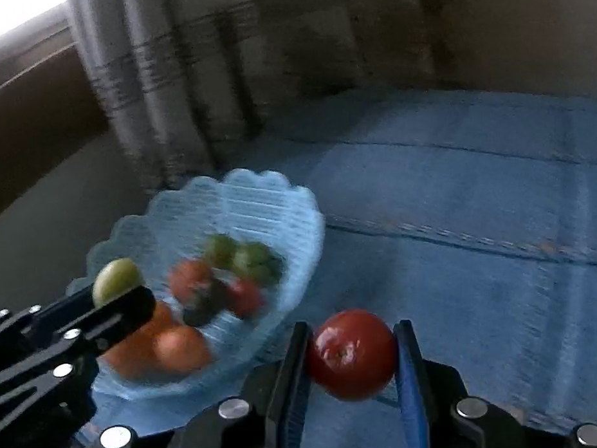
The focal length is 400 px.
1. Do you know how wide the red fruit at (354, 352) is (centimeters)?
2.6 centimeters.
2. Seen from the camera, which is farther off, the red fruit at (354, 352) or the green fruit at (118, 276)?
The green fruit.
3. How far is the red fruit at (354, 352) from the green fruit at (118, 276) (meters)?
0.130 meters.
